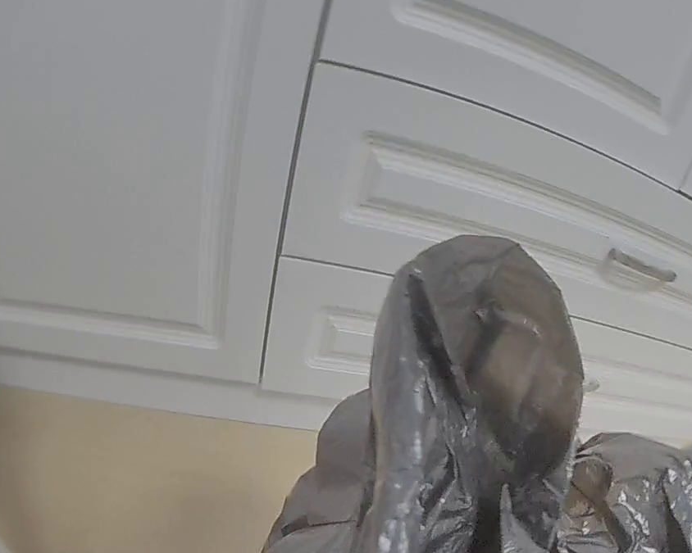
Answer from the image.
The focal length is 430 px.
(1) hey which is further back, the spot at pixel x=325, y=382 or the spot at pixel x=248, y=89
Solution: spot at pixel x=325, y=382
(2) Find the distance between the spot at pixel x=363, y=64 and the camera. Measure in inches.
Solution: 13.6
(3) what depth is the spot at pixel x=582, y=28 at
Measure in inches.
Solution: 13.0
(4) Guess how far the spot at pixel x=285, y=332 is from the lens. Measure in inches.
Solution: 18.4
